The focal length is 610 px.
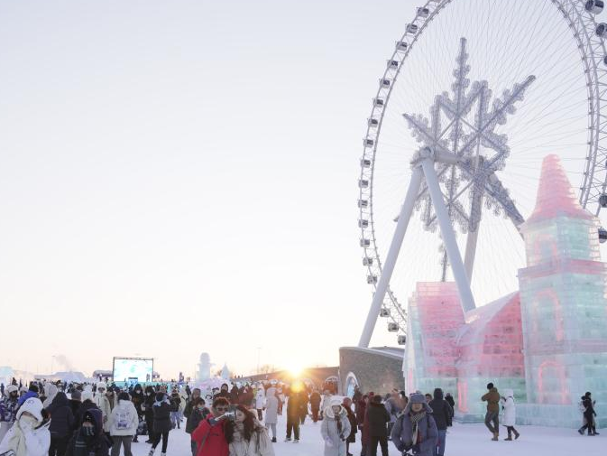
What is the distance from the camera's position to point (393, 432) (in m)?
8.42

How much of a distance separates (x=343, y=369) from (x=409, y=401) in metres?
40.9

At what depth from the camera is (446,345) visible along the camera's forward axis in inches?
1240

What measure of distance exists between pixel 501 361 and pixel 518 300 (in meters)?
2.96

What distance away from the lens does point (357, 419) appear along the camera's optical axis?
55.6 ft

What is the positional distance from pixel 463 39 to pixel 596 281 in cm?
2064

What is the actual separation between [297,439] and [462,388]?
12450mm

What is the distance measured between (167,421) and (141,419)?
746 centimetres

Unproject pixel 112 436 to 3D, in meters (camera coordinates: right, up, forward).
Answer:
(-4.01, -4.37, 12.67)

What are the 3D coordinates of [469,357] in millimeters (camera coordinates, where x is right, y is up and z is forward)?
(7879, -6142, 29399)

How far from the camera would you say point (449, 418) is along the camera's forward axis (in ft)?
55.7

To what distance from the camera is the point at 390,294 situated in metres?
46.4

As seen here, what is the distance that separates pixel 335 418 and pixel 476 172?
2903 centimetres

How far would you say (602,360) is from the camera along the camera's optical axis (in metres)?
24.6

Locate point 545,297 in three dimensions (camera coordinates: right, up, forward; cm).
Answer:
(1010, -292, 2603)

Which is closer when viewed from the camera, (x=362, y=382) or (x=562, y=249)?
(x=562, y=249)

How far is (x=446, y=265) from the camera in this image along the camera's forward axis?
141 ft

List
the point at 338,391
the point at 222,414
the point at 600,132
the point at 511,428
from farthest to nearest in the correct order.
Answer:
the point at 338,391 > the point at 600,132 > the point at 511,428 > the point at 222,414

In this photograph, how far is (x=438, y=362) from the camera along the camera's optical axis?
102 feet

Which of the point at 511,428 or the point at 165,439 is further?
the point at 511,428

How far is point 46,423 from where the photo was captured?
5971mm

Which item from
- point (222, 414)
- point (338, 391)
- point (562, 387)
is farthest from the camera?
point (338, 391)

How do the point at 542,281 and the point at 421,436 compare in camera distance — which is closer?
the point at 421,436
